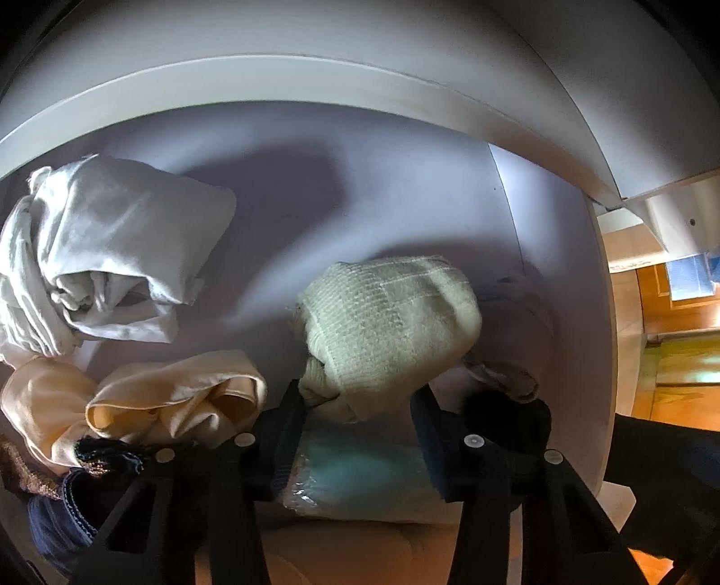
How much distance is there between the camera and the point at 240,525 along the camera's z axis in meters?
0.047

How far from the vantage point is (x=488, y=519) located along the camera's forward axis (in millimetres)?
41

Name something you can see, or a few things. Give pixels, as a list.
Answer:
- white drawer [405, 180]
